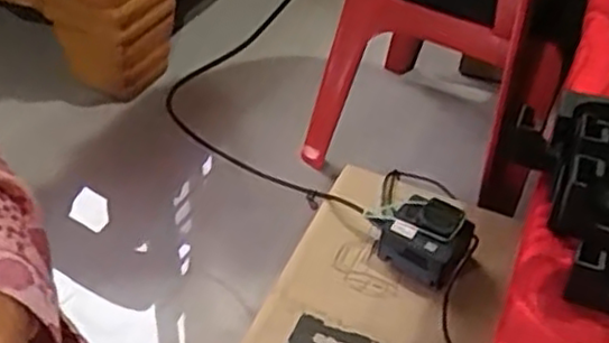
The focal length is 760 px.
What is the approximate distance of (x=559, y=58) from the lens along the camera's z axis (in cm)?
95.7

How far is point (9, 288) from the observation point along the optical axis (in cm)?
30.4

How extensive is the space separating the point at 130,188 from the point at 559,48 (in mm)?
1365

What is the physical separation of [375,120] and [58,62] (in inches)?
24.13

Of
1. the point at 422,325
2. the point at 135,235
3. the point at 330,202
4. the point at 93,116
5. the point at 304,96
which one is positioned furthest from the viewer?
the point at 135,235

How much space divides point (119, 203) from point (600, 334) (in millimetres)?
1809

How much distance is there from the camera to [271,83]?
59.28 inches

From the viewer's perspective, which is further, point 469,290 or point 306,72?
point 306,72

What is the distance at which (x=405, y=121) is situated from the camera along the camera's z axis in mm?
1434

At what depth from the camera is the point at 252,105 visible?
1.439 meters

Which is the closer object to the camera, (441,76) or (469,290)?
(469,290)

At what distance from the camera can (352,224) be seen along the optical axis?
87.5cm

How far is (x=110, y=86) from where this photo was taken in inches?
53.50

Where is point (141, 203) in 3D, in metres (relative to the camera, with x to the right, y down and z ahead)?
(-0.441, 0.086, 2.074)

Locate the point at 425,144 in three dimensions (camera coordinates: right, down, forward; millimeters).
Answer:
(224, -51, 1413)

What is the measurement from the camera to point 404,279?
820mm

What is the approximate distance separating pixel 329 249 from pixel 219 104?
2.128ft

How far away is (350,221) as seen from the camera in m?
0.877

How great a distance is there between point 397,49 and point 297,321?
0.952 metres

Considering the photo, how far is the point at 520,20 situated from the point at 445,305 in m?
0.390

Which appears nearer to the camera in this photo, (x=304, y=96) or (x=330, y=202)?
(x=330, y=202)

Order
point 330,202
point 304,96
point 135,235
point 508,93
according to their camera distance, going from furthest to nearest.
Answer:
point 135,235 > point 304,96 > point 508,93 > point 330,202

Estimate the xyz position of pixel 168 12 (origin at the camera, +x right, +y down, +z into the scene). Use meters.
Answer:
(-0.249, -0.291, 1.396)
